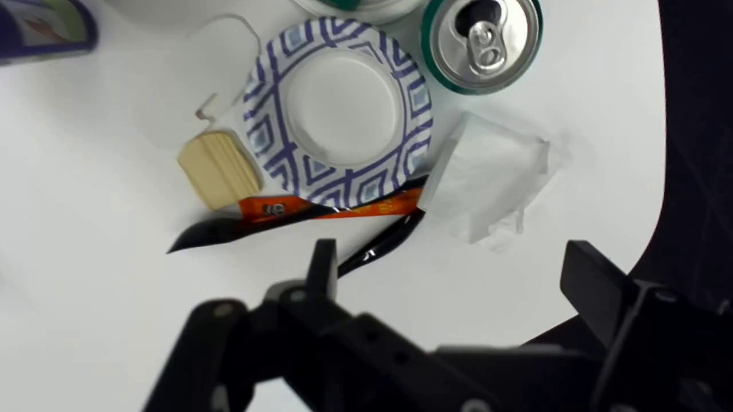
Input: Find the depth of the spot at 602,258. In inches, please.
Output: 5.5 inches from the camera.
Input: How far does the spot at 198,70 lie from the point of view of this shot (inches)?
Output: Close to 14.1 inches.
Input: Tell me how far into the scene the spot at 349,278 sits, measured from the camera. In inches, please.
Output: Close to 16.9 inches.
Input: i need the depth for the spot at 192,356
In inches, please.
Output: Around 3.6 inches.
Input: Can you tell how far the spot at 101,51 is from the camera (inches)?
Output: Depth: 14.3 inches.
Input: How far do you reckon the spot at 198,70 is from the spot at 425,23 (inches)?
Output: 8.8 inches or so.
